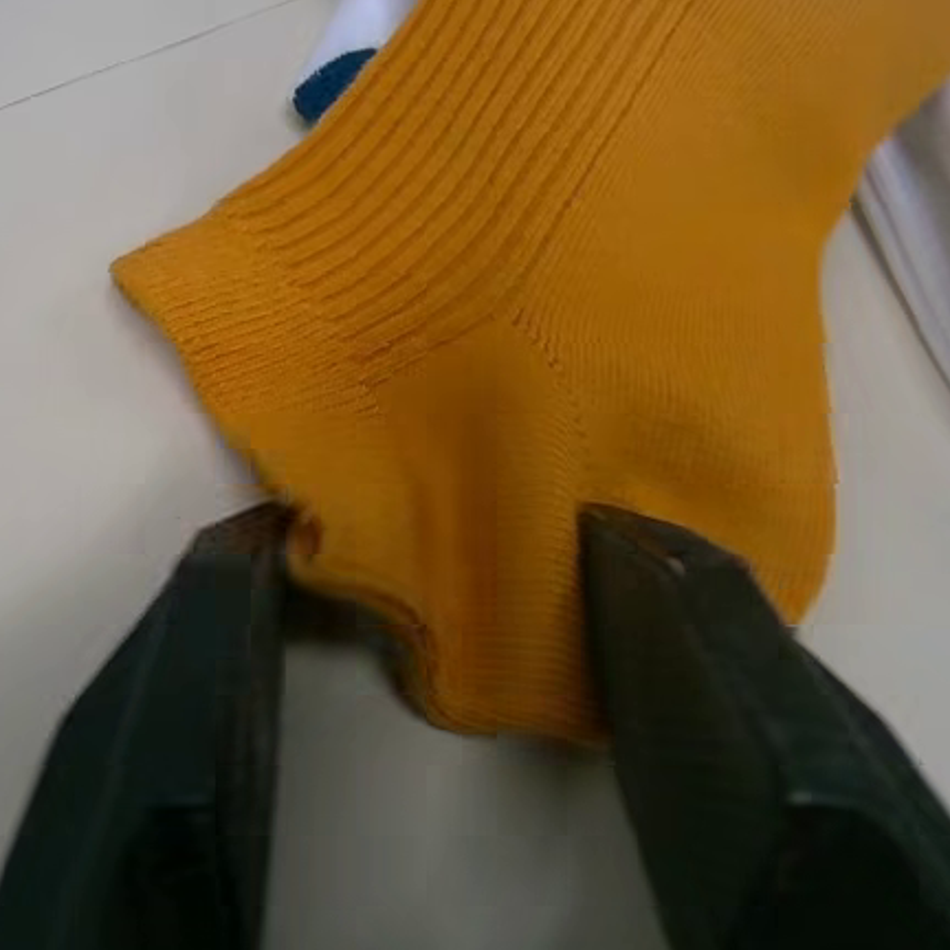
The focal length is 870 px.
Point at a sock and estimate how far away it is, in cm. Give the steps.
Location: (515, 300)
Opposite edges: (407, 27), (833, 469)
Span in pixels = √((833 − 407)² + (469 − 27)²) = 614 px
Physical span ≈ 7.7 cm
Depth = focal length × physical span / span in pixels = 870 × 7.7 / 614 = 10.9 cm
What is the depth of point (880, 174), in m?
0.141
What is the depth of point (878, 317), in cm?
13.9
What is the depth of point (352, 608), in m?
0.092
